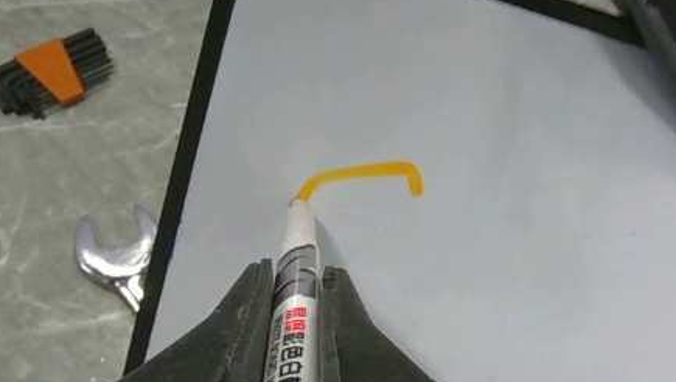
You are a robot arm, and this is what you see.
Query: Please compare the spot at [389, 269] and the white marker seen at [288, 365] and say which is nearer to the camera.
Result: The nearer to the camera, of the spot at [389, 269] and the white marker seen at [288, 365], is the white marker seen at [288, 365].
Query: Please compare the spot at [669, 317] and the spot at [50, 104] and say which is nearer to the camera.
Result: The nearer to the camera, of the spot at [669, 317] and the spot at [50, 104], is the spot at [669, 317].
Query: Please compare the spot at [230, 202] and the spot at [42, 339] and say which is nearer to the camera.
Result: The nearer to the camera, of the spot at [230, 202] and the spot at [42, 339], is the spot at [230, 202].
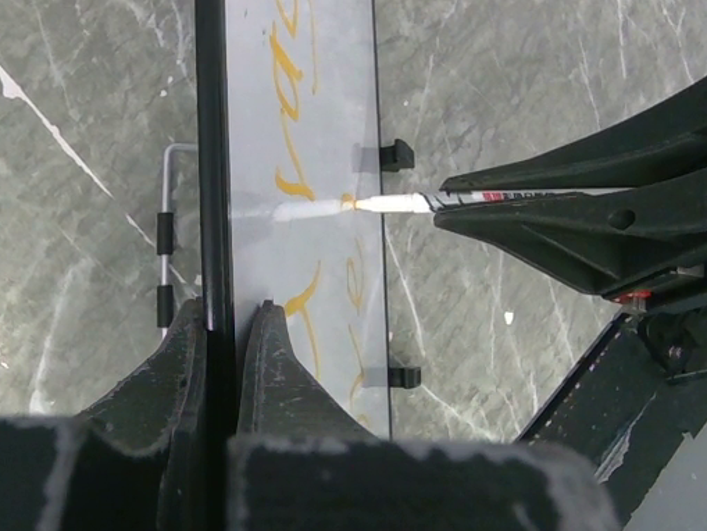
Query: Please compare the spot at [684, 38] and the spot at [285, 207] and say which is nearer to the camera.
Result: The nearer to the camera, of the spot at [684, 38] and the spot at [285, 207], is the spot at [285, 207].
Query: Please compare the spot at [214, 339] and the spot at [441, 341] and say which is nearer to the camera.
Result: The nearer to the camera, of the spot at [214, 339] and the spot at [441, 341], is the spot at [214, 339].
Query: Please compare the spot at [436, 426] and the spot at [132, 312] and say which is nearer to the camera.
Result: The nearer to the camera, of the spot at [436, 426] and the spot at [132, 312], is the spot at [132, 312].
